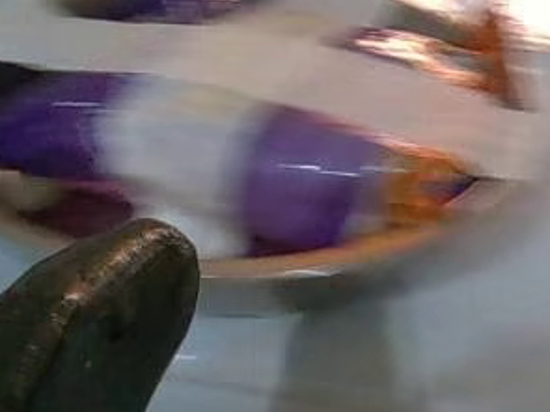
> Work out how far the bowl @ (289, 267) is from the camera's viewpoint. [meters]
0.17 m
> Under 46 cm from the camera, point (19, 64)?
yes
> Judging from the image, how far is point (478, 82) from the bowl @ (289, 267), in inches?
3 in
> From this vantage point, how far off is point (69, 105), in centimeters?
19 cm
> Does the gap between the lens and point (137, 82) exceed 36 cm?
no
